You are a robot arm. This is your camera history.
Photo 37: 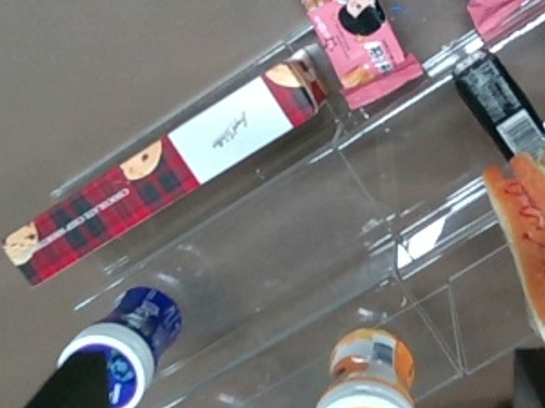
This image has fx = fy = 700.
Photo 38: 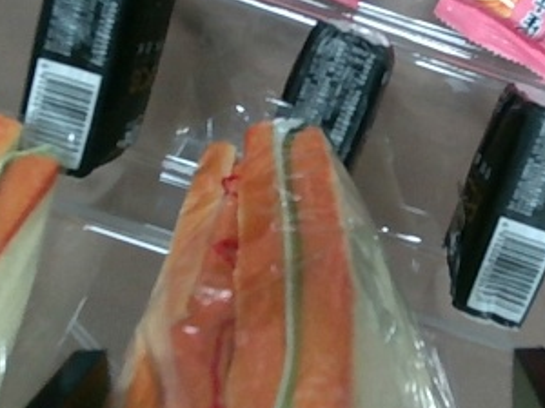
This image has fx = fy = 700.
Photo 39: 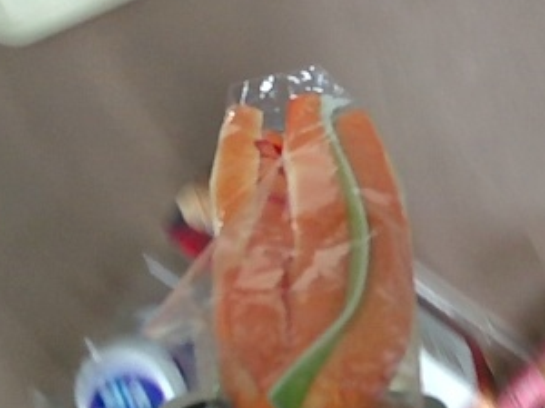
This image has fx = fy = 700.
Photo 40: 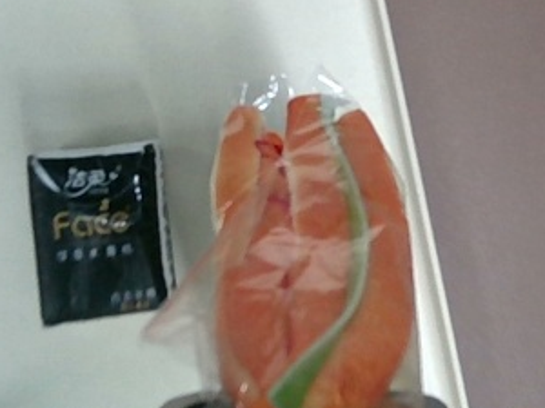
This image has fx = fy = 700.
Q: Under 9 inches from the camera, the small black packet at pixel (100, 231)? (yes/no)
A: No.
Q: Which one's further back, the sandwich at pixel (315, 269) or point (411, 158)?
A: point (411, 158)
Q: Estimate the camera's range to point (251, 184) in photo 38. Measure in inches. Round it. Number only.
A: 8
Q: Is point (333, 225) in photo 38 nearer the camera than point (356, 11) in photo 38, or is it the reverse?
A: point (333, 225) in photo 38
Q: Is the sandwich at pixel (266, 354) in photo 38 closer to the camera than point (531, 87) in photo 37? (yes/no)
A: Yes.
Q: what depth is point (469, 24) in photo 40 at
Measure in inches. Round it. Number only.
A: 13
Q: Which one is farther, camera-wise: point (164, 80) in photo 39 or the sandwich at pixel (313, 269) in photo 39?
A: point (164, 80) in photo 39
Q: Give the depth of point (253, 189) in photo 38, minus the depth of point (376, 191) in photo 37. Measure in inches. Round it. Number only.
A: -15
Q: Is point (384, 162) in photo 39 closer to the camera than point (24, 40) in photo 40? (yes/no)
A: Yes.
